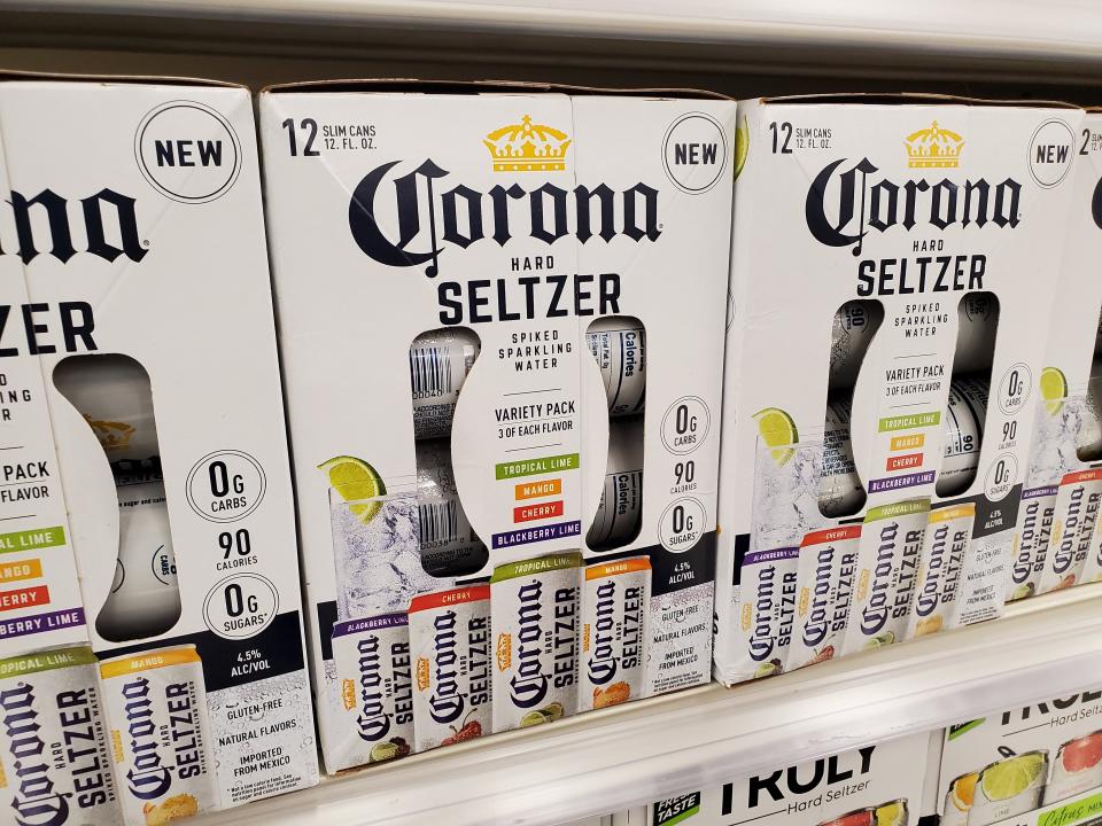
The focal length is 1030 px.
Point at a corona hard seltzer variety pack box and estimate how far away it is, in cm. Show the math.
Location: (499, 395)
Endpoints: (499, 87), (499, 730)
Span in pixels = 730 - 87 = 643 px
Real span ≈ 23.5 cm
Depth = focal length × real span / span in pixels = 1030 × 23.5 / 643 = 37.6 cm
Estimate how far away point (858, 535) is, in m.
0.44
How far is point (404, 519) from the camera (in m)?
0.38
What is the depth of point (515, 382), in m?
0.38
